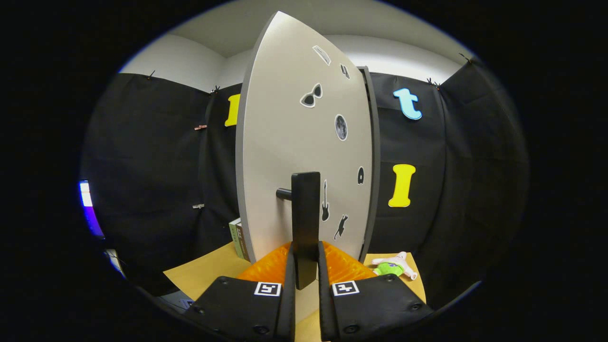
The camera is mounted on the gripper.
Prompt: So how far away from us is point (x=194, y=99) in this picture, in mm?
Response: 848 mm

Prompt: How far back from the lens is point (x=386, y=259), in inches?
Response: 19.2 in

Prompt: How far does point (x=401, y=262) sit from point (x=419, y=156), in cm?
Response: 73.4 cm

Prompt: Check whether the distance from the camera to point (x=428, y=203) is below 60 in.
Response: yes

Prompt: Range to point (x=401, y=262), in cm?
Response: 43.0 cm

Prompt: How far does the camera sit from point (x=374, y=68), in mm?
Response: 773 mm

